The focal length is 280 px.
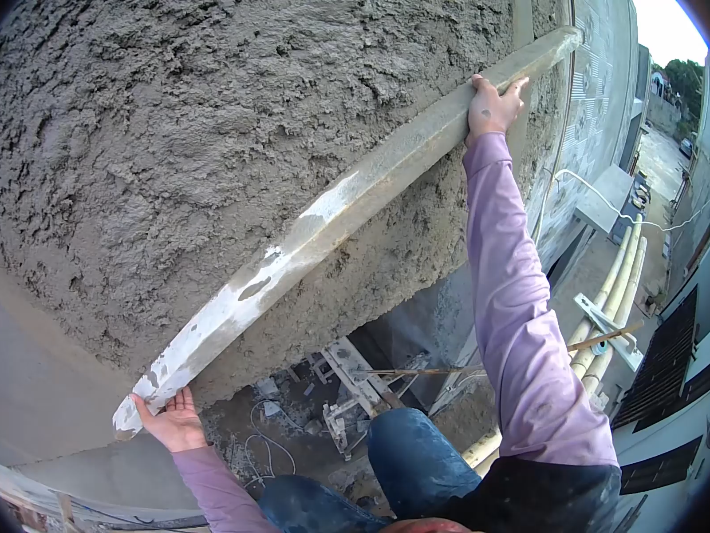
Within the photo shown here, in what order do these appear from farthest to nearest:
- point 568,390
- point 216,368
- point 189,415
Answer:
point 216,368, point 189,415, point 568,390

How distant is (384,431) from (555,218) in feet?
4.033

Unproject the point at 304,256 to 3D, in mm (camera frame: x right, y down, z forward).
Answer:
(-57, -11, 305)

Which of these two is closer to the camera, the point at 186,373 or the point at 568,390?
the point at 568,390

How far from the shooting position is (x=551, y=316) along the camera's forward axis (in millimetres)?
281

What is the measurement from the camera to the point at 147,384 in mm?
317

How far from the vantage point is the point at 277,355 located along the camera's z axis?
504 millimetres

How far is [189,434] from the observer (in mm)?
287

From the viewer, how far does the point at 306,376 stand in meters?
3.672

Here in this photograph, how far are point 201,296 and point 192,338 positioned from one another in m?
0.059

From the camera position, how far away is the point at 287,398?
11.362 feet

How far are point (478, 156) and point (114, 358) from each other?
606mm

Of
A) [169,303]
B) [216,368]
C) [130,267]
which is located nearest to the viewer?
[130,267]

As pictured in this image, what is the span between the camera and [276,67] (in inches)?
7.86

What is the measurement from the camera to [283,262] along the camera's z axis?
0.976 ft

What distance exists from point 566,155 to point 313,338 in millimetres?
1062

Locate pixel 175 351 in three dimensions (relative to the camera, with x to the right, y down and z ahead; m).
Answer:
(-0.257, 0.123, 0.317)

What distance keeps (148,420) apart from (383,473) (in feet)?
1.537

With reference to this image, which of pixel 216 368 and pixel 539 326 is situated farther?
pixel 216 368

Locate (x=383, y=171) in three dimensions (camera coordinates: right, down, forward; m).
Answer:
(0.032, -0.107, 0.294)

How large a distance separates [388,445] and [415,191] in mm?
494

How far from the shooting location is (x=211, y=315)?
31.0 cm
